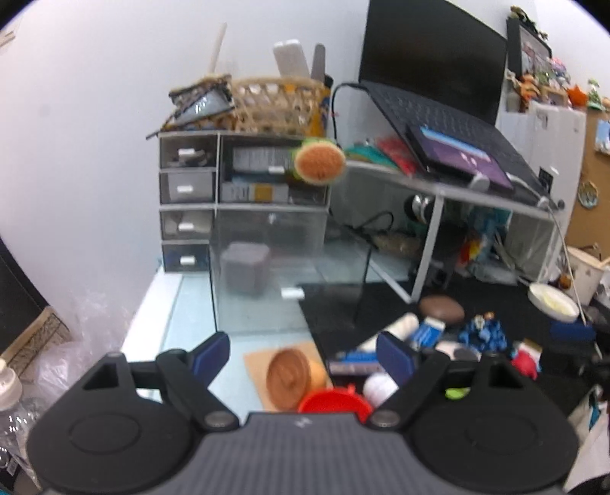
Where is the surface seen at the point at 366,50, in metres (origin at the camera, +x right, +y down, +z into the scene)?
(0.105, -0.363, 0.355)

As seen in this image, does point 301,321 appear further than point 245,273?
Yes

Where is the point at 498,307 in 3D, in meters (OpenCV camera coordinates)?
(0.287, 0.058, 0.339)

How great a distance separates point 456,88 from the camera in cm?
40.9

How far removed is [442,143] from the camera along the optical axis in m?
0.291

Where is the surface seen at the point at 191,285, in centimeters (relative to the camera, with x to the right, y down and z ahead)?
(-14.2, 2.2, 33.8)

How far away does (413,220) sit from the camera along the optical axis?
53.6 centimetres

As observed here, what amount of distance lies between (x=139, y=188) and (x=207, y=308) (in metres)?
0.298

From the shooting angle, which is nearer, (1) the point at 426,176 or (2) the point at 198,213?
(1) the point at 426,176

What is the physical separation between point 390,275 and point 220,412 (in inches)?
15.07

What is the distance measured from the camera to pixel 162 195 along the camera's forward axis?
31.2cm

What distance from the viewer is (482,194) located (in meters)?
0.287

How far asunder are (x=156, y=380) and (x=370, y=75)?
497 millimetres

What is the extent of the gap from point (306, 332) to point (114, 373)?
0.212 meters

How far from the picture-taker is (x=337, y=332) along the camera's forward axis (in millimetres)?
275

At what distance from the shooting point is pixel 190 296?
12.48 inches

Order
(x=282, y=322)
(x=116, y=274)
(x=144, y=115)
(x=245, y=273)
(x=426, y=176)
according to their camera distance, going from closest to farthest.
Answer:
1. (x=245, y=273)
2. (x=282, y=322)
3. (x=426, y=176)
4. (x=144, y=115)
5. (x=116, y=274)

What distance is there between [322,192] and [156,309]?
251 millimetres

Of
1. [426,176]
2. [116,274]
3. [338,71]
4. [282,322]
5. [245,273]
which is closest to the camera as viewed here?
[245,273]

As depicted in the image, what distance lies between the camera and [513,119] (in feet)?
1.596

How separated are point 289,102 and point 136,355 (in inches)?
12.13

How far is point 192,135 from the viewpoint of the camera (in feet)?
0.954

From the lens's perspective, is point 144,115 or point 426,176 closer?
point 426,176
